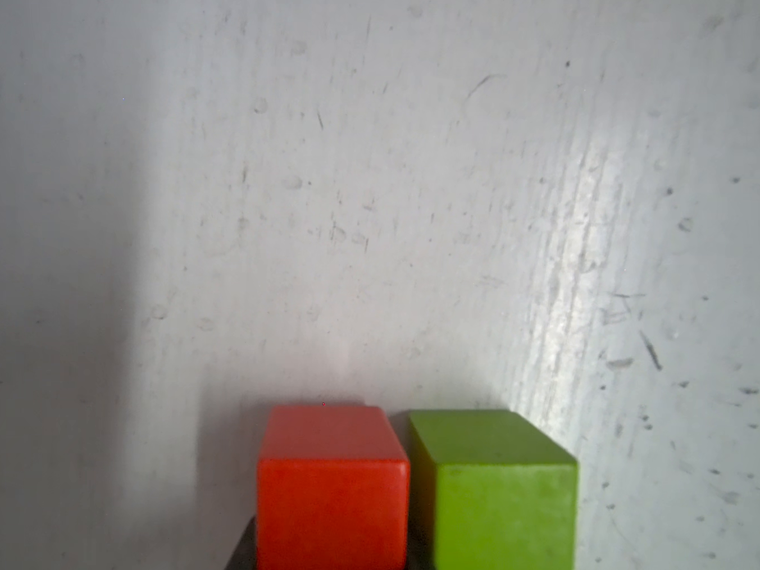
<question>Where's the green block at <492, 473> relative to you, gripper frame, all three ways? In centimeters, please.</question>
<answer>right: 3.3 / up: 2.7 / back: 0.7</answer>
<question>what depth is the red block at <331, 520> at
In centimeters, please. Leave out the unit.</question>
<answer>7.3</answer>
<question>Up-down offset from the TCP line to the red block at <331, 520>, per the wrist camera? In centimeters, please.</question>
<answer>up: 2.2</answer>
